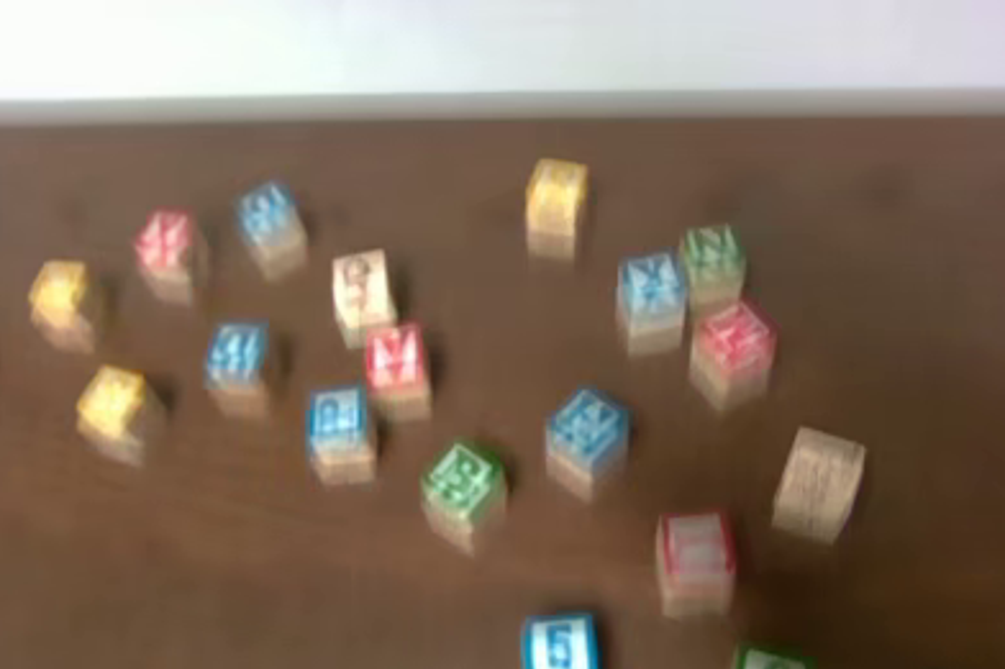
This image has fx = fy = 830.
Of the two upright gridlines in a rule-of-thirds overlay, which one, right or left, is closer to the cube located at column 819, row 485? Right
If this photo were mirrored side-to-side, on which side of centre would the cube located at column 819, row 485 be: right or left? Left
